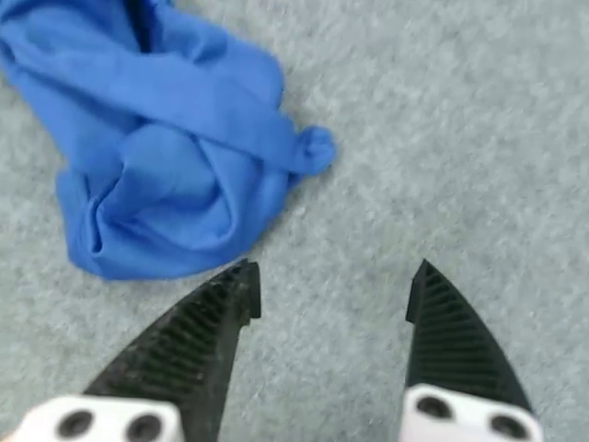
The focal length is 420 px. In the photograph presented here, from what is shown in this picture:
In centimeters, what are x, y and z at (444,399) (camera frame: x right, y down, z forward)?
(2.8, 3.4, 7.7)

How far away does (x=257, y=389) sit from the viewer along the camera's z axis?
0.899 feet

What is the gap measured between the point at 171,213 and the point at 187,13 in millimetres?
114

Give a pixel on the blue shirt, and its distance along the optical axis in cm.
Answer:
(175, 166), 21.4 cm

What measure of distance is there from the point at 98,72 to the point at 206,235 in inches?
3.98

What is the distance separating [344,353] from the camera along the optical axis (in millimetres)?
286

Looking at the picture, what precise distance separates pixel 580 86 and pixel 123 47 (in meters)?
0.33

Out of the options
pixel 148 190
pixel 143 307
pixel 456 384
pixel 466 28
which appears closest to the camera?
pixel 456 384

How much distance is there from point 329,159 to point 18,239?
0.19 m

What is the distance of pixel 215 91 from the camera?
223 millimetres

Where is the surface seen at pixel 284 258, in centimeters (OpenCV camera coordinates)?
(-0.3, 2.8, 27.3)

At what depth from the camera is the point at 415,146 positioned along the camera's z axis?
291 millimetres

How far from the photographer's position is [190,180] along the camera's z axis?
21.8 cm

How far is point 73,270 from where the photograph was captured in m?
0.24

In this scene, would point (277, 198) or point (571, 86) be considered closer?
point (277, 198)

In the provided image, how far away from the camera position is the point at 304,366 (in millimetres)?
280

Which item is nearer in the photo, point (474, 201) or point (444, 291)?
point (444, 291)

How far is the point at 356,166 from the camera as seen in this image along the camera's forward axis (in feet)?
0.92
